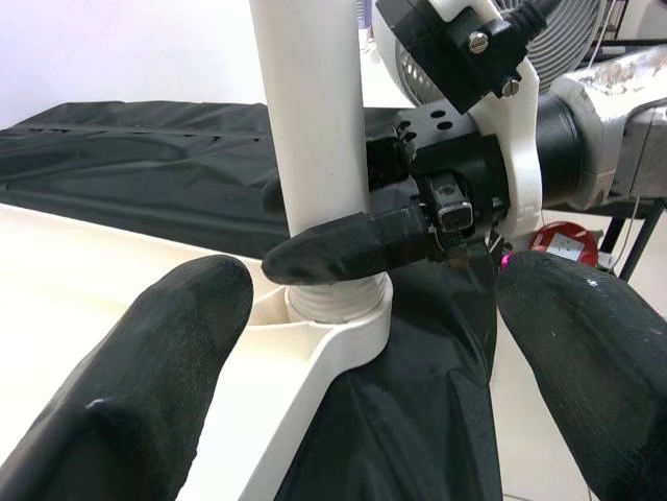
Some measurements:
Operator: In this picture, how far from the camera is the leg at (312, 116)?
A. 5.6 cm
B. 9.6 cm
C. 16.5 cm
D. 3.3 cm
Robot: C. 16.5 cm
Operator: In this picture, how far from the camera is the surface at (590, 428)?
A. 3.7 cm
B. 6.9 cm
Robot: B. 6.9 cm
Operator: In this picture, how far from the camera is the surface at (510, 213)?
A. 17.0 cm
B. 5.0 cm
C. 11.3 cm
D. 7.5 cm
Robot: A. 17.0 cm
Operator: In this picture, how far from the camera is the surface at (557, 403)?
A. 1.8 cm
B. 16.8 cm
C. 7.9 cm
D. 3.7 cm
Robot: C. 7.9 cm
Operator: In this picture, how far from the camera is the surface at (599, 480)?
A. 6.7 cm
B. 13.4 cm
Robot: A. 6.7 cm
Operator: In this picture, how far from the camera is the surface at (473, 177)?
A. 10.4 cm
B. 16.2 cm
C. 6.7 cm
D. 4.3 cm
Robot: B. 16.2 cm
